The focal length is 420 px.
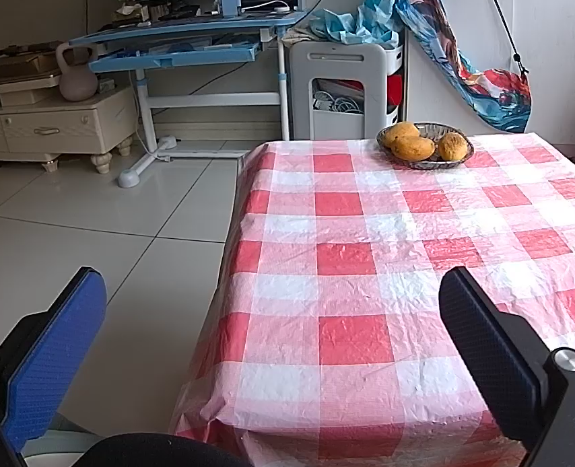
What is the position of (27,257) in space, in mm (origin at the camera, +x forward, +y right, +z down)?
(1093, -784, 107)

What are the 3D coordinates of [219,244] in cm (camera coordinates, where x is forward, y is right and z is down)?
(115.1, -18.7, 3.3)

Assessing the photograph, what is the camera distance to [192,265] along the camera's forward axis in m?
1.07

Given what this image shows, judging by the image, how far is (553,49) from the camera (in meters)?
1.17

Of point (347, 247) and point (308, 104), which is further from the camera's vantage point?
point (308, 104)

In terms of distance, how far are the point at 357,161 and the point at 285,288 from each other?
0.899 feet

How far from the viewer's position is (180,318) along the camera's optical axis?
910mm

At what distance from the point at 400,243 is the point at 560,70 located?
133.4 cm

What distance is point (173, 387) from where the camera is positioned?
748 millimetres

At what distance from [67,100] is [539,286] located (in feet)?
5.43

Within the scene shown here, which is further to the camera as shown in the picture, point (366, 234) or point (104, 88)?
point (104, 88)

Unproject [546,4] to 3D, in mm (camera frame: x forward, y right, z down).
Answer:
(1085, 935, -748)

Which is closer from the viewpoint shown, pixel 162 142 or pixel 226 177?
pixel 226 177

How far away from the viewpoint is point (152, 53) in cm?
112.0

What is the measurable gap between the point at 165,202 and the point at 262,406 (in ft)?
3.88

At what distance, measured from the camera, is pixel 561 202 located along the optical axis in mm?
448

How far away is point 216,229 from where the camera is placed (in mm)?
1214

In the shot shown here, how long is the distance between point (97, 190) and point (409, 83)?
3.929ft

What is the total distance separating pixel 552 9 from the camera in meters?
1.09

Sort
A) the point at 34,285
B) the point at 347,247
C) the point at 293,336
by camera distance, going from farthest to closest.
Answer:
the point at 34,285 → the point at 347,247 → the point at 293,336

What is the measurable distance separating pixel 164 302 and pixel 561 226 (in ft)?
2.73

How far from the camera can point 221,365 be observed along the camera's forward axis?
0.29 m

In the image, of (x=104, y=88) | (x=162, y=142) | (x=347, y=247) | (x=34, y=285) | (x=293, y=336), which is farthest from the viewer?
(x=162, y=142)
